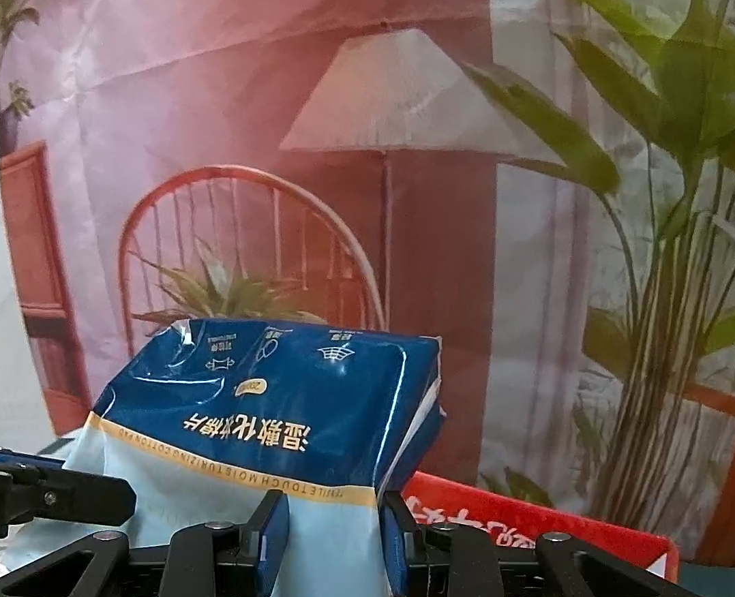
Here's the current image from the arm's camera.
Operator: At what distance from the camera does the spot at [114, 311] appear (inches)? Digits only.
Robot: 27.9
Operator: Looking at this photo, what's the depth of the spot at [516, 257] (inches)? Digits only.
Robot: 18.5
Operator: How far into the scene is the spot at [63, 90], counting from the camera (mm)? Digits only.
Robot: 633
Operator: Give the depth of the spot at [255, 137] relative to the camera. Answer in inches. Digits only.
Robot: 21.2
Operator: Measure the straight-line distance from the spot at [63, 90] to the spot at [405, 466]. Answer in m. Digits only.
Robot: 0.778
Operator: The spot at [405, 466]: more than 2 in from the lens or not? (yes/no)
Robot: Yes
